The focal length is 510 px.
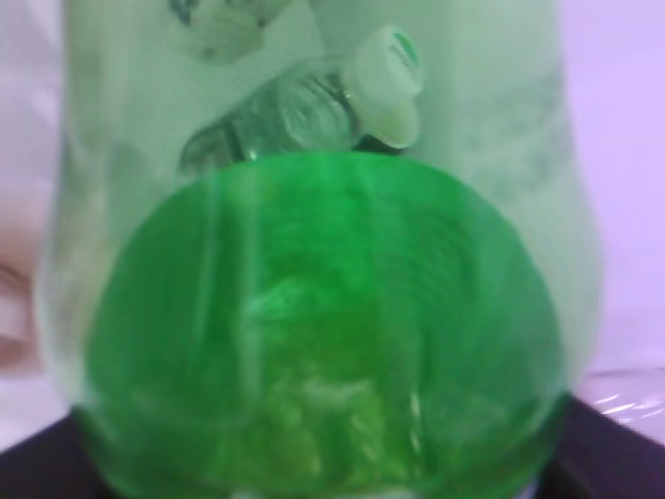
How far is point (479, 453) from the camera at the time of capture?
7.9cm

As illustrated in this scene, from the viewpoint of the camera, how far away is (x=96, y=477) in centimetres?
5.9

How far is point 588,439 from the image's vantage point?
0.066 metres

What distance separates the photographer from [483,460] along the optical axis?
0.076 m

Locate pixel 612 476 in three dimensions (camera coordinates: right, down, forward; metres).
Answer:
(0.031, 0.027, 0.056)

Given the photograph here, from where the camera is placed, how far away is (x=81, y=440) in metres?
0.068

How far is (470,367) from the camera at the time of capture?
9.0cm

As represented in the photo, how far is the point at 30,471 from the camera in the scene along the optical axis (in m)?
0.060

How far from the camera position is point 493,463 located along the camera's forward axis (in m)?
0.072

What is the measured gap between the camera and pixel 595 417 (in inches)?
2.84
